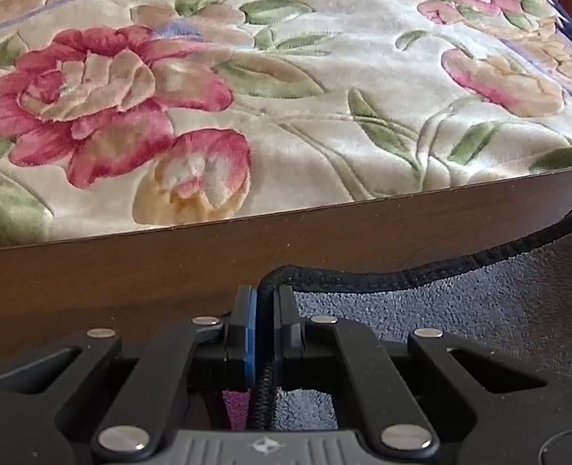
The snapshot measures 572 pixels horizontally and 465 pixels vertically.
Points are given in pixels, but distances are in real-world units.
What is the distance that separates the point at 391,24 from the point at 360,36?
2.45 inches

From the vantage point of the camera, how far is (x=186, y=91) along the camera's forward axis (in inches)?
17.65

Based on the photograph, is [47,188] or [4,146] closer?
[47,188]

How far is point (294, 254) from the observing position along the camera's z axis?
30.0cm

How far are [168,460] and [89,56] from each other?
0.529 metres

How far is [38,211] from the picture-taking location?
0.324 meters

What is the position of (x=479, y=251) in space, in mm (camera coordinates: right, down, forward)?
(134, 15, 312)

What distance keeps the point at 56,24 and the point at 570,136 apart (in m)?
0.629

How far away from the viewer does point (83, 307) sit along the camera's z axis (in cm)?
25.9

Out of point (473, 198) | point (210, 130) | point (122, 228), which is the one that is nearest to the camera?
point (122, 228)

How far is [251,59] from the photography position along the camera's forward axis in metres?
0.504

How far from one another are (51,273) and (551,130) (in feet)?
1.542

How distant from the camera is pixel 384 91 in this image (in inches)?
18.53

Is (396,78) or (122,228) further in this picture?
(396,78)

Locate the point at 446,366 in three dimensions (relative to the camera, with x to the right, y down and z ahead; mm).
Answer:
(30, 25, 84)

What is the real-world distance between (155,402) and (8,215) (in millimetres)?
311

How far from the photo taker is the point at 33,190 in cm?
34.3

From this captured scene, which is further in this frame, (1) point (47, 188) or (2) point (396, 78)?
(2) point (396, 78)

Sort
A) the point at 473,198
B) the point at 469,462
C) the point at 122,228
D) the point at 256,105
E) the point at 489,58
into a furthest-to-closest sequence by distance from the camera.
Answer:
1. the point at 489,58
2. the point at 256,105
3. the point at 473,198
4. the point at 122,228
5. the point at 469,462

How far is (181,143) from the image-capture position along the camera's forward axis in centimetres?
39.2

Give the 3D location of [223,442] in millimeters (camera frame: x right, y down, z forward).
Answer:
(-9, 30, 63)

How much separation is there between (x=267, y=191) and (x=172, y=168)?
3.12 inches

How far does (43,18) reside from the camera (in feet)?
1.750
